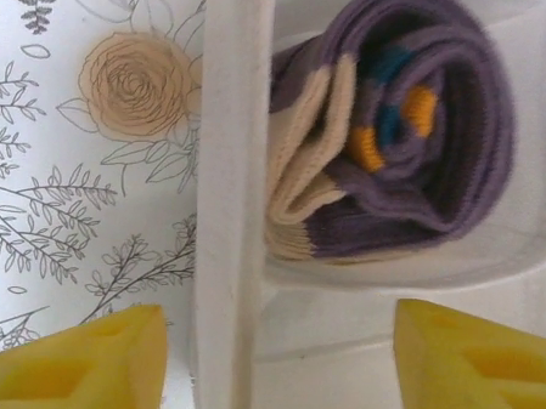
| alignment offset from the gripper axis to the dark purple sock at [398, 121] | right: 3 centimeters, up: 3 centimeters |
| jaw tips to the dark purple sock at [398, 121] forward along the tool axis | 3 centimeters |
